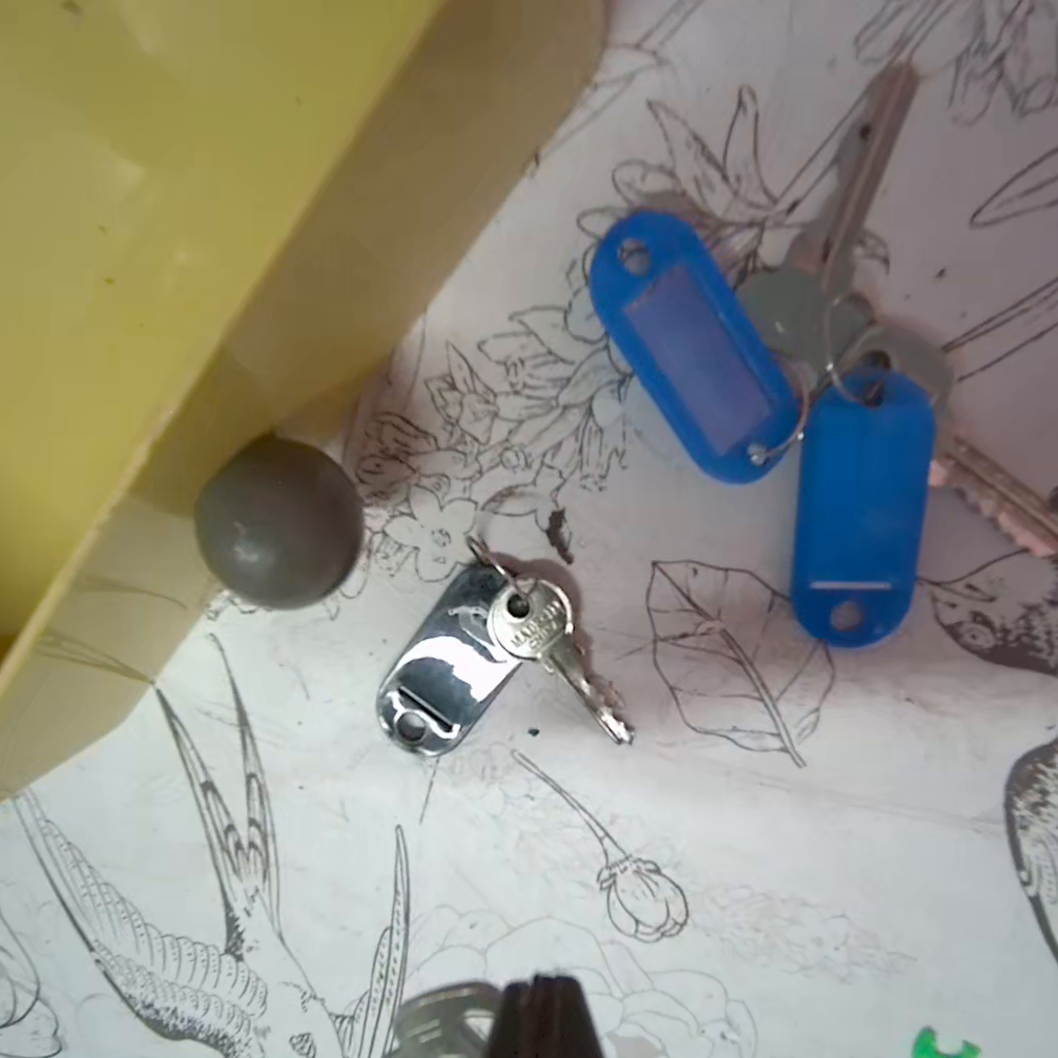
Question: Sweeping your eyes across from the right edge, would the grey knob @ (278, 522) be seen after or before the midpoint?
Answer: after

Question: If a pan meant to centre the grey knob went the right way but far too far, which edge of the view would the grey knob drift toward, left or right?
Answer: right

